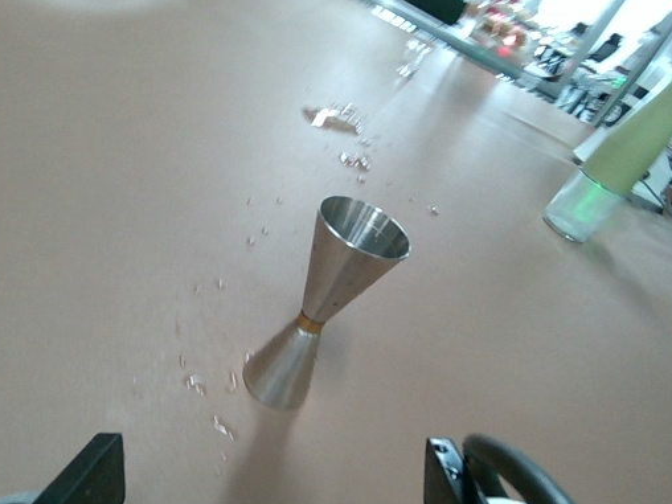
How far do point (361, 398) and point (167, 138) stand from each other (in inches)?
11.87

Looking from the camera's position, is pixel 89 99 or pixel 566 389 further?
pixel 89 99

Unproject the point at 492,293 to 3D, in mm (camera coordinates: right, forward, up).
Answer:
(153, 512, -41)

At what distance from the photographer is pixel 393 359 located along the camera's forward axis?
36.5cm

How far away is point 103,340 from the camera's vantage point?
0.27 meters

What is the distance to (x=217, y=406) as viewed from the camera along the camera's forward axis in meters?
0.27

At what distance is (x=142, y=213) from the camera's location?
0.36 m

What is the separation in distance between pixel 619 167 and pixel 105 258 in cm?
64.3

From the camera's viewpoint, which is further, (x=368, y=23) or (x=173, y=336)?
(x=368, y=23)

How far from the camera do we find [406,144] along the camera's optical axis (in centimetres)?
75.6

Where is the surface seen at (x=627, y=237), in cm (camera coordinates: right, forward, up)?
(48.6, 88.1, 2.4)

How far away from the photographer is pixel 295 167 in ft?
1.76

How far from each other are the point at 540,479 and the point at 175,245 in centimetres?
29.9

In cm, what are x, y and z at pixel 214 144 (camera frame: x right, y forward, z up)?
(-11.9, 49.9, 10.5)

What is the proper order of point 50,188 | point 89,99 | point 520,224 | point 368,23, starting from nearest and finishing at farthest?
point 50,188, point 89,99, point 520,224, point 368,23

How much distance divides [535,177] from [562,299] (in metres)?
0.41

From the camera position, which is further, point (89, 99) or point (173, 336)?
point (89, 99)

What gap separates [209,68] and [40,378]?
1.688 feet

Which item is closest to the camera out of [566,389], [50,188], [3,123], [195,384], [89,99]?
[195,384]

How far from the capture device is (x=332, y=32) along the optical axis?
45.72 inches

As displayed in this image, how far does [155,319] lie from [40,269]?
0.235ft

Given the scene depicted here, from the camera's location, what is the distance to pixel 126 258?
323 millimetres

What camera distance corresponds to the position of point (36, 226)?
0.31 meters
